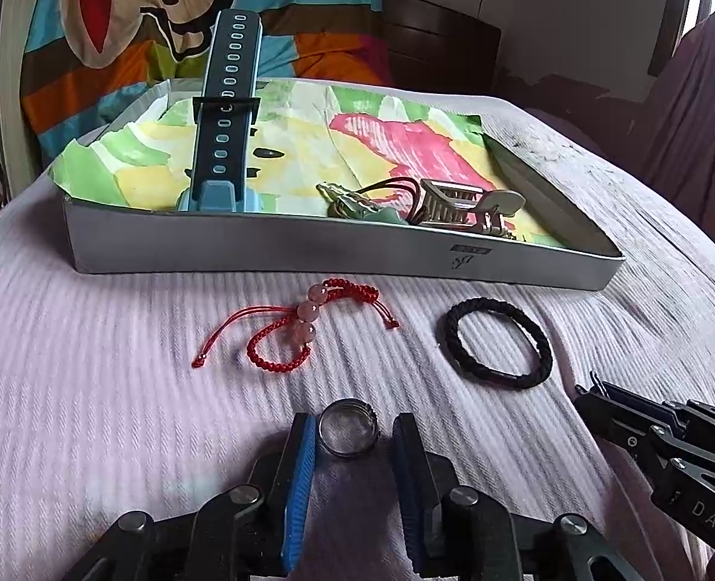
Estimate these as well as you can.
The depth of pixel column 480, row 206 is 183 mm.
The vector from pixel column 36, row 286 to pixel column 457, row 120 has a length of 405 mm.
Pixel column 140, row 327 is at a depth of 114 mm.
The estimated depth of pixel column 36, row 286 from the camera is 103 mm.
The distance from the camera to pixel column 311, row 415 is 108 mm.
